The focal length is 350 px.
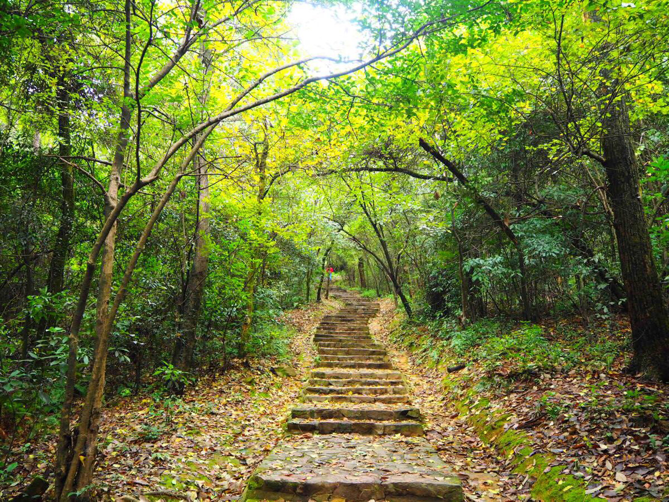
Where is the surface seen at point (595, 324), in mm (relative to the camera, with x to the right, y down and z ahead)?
(5062, 1432, 6699)

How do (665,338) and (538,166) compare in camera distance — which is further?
(538,166)

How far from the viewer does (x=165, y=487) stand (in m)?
3.52

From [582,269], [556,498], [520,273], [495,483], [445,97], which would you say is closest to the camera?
[556,498]

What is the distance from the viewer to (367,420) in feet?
18.9

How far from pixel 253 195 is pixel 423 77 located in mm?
4090

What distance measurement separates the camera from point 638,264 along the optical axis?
438 cm

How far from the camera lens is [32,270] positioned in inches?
232

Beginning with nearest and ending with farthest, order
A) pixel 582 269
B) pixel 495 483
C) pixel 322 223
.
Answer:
pixel 495 483 → pixel 582 269 → pixel 322 223

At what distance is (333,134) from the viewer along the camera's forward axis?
7.46 meters

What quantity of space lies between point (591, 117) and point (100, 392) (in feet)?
23.9

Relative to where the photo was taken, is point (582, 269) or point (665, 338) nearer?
point (665, 338)

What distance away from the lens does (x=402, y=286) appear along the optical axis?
1733 cm

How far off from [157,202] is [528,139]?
757cm

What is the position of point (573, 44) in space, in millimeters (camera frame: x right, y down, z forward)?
(3599, -3096, 5195)

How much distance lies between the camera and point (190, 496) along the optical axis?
11.6 ft

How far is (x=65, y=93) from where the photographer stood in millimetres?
5684

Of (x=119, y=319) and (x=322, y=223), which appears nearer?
(x=119, y=319)

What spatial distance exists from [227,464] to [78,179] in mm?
5232

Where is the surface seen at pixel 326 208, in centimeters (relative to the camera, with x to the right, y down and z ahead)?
(-32, -179, 1454)

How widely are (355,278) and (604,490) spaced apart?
1323 inches

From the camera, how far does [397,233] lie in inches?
496

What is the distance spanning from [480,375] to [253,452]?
13.3ft
